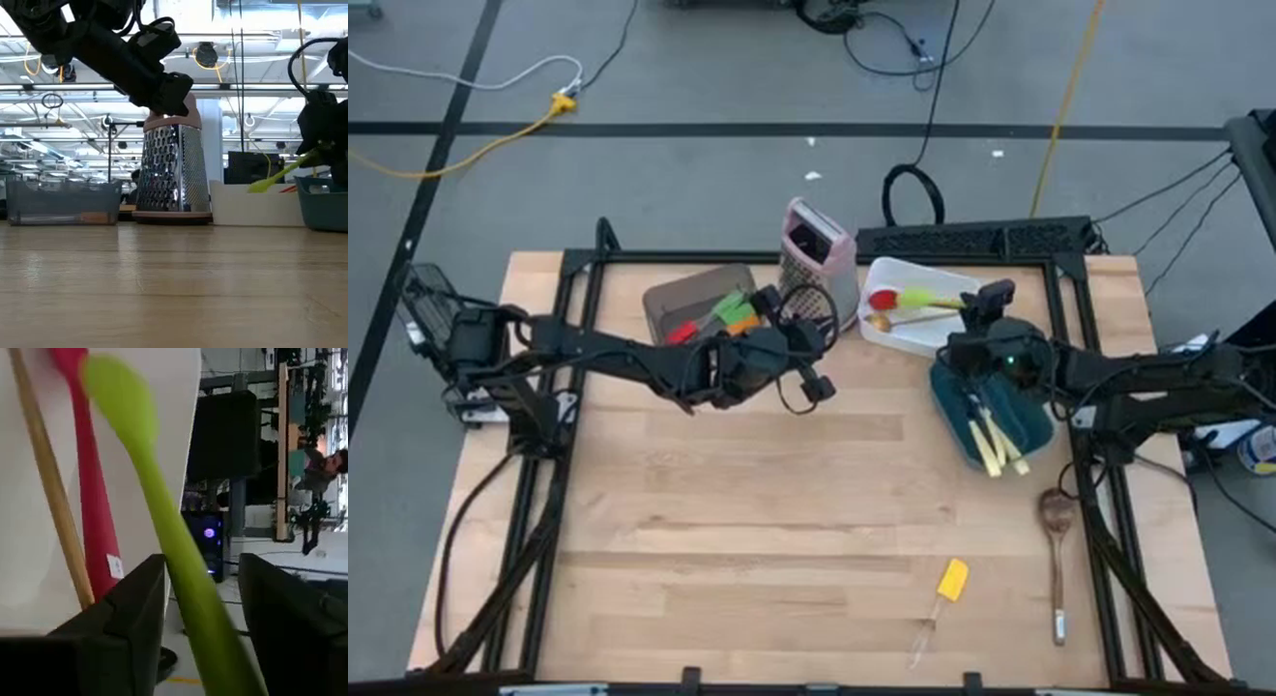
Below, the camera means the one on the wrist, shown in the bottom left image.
(1) Tell me how far into the scene the green silicone spoon at x=135, y=443 sits, measured from the camera. Answer in m. Just the number.
Solution: 0.133
(2) how far left or right do the fingers have to go to be in line with the green silicone spoon at x=135, y=443
Answer in m.
Solution: 0.024 left
(3) For alignment with the green silicone spoon at x=135, y=443, how much vertical motion in the tool frame does the gripper need? Answer in m.
Solution: 0.033 up
